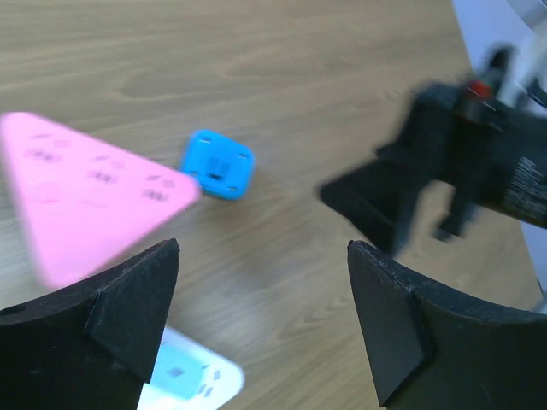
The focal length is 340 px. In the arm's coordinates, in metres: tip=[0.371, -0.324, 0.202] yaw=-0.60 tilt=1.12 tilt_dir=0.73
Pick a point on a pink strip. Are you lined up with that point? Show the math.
Pink strip: at (78, 189)
Where the gripper would land, going straight down: (180, 257)
Offset right in the picture ≈ -0.085 m
Offset up in the picture ≈ 0.048 m
Picture right, in the arm's axes = (cos(yaw), sin(yaw)) = (cos(-0.60), sin(-0.60)) = (0.825, -0.565)
Picture up, in the arm's axes = (-sin(yaw), cos(yaw)) = (0.565, 0.825)
Move = offset right × picture right + offset up × picture up = -0.085 × (0.825, -0.565) + 0.048 × (0.565, 0.825) = (-0.043, 0.088) m
New position = tip + move = (0.371, -0.324) + (-0.043, 0.088) = (0.328, -0.236) m
Distance to move = √((-0.043)² + 0.088²) = 0.098 m
Lined up (within 0.02 m)? 0.098 ≥ 0.02, so no
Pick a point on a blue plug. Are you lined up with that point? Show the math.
Blue plug: at (218, 165)
Where the gripper would land, going straight down: (180, 257)
Offset right in the picture ≈ 0.027 m
Offset up in the picture ≈ 0.088 m
Picture right, in the arm's axes = (cos(yaw), sin(yaw)) = (cos(-0.60), sin(-0.60)) = (0.825, -0.565)
Picture up, in the arm's axes = (-sin(yaw), cos(yaw)) = (0.565, 0.825)
Move = offset right × picture right + offset up × picture up = 0.027 × (0.825, -0.565) + 0.088 × (0.565, 0.825) = (0.072, 0.057) m
New position = tip + move = (0.371, -0.324) + (0.072, 0.057) = (0.443, -0.267) m
Distance to move = √(0.072² + 0.057²) = 0.092 m
Lined up (within 0.02 m)? 0.092 ≥ 0.02, so no
